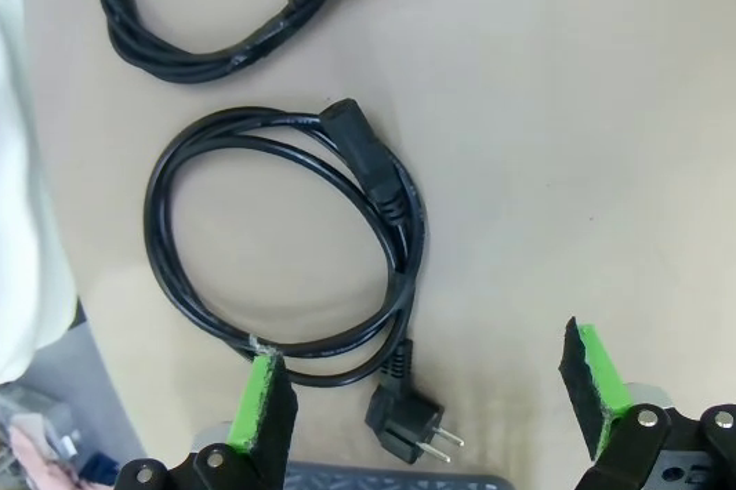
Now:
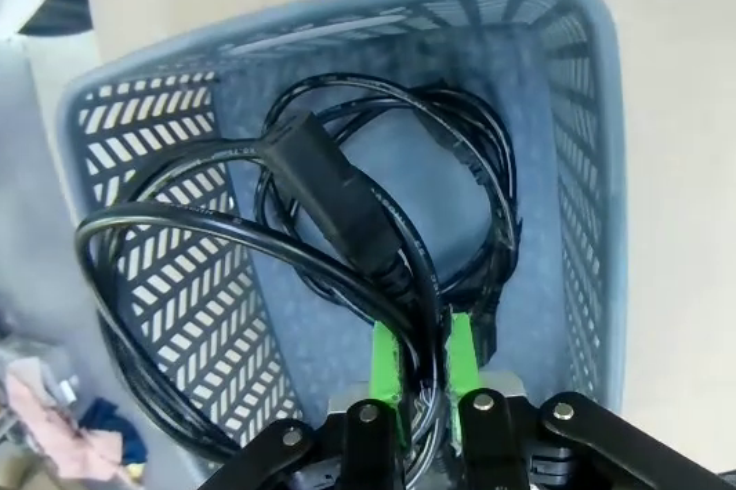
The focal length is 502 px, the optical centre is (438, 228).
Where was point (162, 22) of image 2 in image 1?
[177, 400]
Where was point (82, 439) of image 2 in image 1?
out of view
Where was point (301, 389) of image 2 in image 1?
out of view
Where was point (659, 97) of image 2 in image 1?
out of view
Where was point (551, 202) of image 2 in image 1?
out of view
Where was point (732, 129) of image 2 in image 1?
out of view
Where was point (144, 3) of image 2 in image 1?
[156, 378]
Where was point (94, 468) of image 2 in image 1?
out of view
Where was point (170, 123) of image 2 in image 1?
out of view
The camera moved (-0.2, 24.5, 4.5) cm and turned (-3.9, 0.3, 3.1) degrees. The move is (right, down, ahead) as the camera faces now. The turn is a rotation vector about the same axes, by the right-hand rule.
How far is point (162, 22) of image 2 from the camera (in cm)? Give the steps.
Same point in image 1: (177, 400)
Lens distortion: too large to triangulate
Depth by eye ≈ 27.3 cm
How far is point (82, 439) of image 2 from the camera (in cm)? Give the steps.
Same point in image 1: out of view, so can't triangulate
Depth by eye ≈ 171.4 cm
